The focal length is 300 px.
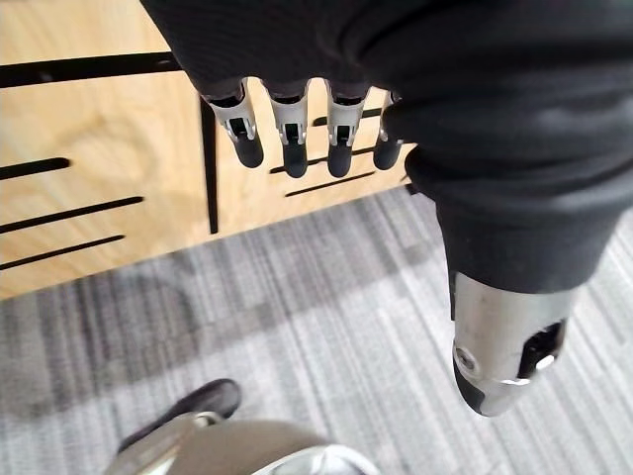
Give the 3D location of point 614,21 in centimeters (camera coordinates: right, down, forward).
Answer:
(3.4, -2.6, 3.4)

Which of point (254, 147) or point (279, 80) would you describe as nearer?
point (279, 80)

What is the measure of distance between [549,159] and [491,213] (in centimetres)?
1.2

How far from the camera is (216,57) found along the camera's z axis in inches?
2.94

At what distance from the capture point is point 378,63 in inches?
2.22

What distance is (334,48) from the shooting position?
6.2cm

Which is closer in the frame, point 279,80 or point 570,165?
point 570,165

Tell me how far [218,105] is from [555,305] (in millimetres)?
121

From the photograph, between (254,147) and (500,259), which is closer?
(500,259)

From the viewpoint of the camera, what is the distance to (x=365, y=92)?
119 mm

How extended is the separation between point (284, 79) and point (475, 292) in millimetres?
74

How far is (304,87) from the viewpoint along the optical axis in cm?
11.1

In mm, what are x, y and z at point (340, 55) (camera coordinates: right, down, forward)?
(3, -40, 63)

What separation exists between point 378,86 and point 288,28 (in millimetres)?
23

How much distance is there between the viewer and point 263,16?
61 millimetres

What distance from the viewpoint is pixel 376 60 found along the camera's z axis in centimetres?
5.6

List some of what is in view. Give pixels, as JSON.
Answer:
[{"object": "wooden produce stand", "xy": [89, 148]}]

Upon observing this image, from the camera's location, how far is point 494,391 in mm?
87
